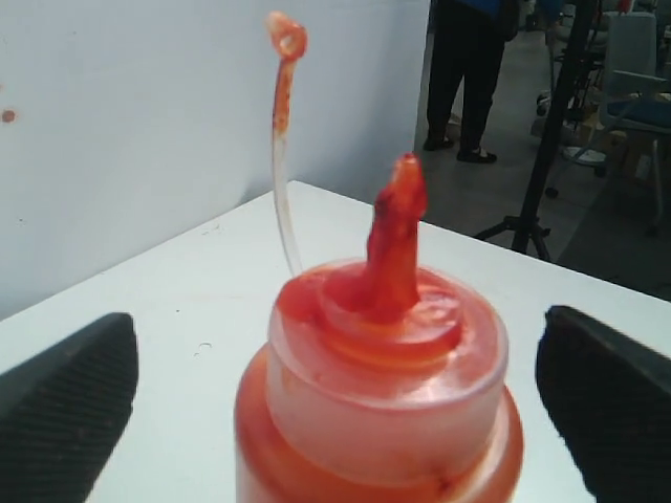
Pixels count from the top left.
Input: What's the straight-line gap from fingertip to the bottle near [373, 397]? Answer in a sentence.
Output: The bottle near [373, 397] lies roughly 0.024 meters from the fingertips.
